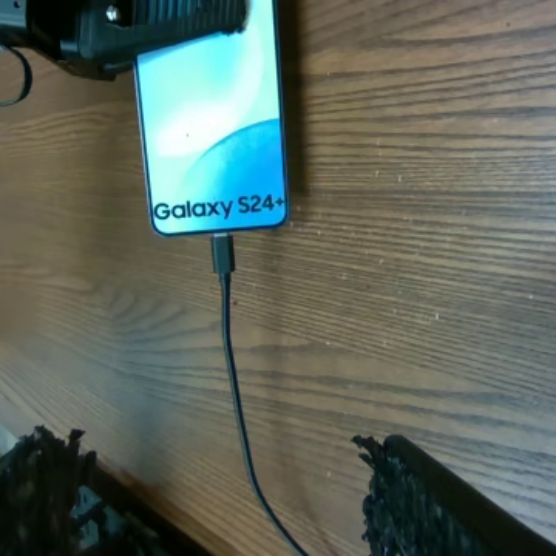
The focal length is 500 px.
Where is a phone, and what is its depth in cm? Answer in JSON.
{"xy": [210, 107], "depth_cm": 25.8}
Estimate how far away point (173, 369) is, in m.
0.407
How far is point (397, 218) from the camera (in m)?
0.250
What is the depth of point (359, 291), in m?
0.273
